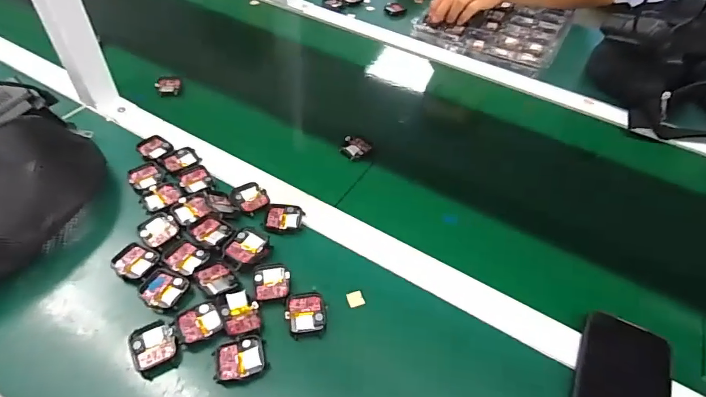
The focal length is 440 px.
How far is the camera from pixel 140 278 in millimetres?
448

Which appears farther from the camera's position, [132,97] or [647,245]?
[647,245]

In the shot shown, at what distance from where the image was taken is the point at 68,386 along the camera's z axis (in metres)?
0.40

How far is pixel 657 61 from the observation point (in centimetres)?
66.5

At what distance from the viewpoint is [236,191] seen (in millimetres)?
533

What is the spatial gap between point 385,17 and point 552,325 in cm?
68.4

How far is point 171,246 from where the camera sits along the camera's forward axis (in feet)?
1.57

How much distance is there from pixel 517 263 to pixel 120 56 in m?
0.69

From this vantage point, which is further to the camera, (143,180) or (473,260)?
(473,260)

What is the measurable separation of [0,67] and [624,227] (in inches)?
52.13

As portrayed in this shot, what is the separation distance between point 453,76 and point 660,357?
105.3 cm

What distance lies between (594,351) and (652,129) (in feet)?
1.43

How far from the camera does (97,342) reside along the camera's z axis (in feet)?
1.39

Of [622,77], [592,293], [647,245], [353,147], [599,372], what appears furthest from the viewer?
[647,245]

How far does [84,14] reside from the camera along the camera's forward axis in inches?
22.28

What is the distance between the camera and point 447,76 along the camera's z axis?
4.370 feet

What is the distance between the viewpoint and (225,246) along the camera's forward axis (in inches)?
18.38

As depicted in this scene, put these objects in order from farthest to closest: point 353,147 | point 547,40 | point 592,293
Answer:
1. point 547,40
2. point 353,147
3. point 592,293

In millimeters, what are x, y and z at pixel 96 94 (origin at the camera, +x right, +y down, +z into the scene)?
(-368, -148, 627)

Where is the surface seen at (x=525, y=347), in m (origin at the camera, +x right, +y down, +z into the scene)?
(0.166, 0.143, 0.421)

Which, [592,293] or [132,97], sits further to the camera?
[132,97]

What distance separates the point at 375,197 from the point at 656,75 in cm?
47.1

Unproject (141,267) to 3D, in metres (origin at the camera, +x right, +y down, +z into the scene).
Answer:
(-0.221, 0.072, 0.458)
